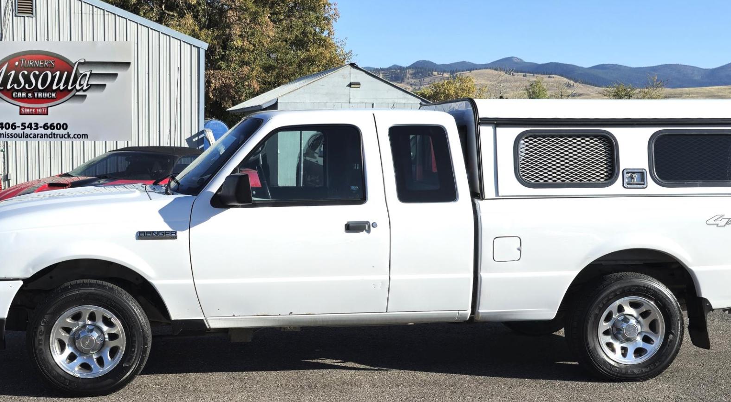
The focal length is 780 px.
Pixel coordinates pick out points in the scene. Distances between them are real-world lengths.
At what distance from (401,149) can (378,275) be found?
2.90ft

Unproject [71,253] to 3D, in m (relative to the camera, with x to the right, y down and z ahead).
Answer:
(-1.89, 0.34, 5.05)

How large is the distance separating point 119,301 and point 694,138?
422 cm

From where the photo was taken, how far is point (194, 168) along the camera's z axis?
571 cm

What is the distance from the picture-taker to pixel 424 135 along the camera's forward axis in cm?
549

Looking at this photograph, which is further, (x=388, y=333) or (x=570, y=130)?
(x=388, y=333)

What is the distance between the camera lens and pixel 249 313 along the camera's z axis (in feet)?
17.4

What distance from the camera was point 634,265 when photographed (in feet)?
19.0

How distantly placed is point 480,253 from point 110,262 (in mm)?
2513

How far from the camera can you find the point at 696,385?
557cm

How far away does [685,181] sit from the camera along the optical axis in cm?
564

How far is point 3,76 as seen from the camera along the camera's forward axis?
16.9m

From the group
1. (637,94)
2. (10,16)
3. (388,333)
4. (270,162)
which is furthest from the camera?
(637,94)

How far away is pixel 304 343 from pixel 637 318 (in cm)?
273

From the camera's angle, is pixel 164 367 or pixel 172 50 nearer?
pixel 164 367

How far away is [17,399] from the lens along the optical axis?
203 inches

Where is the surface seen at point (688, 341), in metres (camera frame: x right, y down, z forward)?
(2.83, 1.23, 6.79)

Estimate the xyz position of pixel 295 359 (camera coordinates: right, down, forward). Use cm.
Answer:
(-55, 125, 621)

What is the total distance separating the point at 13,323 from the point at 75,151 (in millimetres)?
12651

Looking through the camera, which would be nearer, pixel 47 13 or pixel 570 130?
pixel 570 130

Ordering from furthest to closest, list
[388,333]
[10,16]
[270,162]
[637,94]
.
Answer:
1. [637,94]
2. [10,16]
3. [388,333]
4. [270,162]

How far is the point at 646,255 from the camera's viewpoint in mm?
5667

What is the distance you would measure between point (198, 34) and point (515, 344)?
28.3 metres
